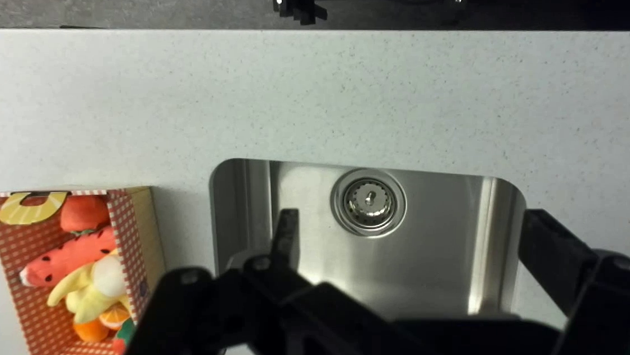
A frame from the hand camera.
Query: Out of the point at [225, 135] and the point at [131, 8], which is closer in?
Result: point at [225, 135]
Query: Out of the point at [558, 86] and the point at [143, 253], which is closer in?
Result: point at [558, 86]
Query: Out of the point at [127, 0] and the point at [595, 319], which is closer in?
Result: point at [595, 319]
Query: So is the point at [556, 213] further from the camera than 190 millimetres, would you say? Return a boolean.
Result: true
